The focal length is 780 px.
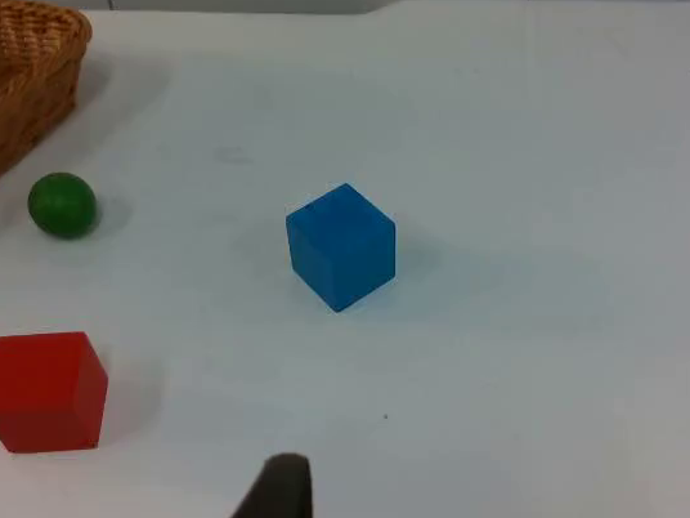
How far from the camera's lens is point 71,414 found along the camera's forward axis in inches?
16.05

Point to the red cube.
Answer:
(44, 392)

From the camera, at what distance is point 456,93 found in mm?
650

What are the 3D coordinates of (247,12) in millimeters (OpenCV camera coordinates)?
(-95, -240, 784)

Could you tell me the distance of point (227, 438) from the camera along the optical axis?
1.440 feet

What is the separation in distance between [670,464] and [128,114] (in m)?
0.48

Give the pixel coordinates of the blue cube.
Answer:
(343, 244)

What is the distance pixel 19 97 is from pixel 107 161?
0.07 metres

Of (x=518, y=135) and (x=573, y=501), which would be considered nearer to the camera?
(x=573, y=501)

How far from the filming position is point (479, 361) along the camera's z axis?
1.536 feet

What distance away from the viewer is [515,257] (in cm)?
52.5

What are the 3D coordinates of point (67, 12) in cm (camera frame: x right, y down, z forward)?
(-21.6, -19.2, 62.7)

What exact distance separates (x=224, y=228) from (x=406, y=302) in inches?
5.62

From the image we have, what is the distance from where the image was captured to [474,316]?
492 millimetres

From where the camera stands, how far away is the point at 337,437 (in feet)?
1.43

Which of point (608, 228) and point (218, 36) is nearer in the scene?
point (608, 228)

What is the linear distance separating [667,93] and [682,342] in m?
0.25

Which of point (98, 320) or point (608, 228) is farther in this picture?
point (608, 228)

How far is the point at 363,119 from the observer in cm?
63.1
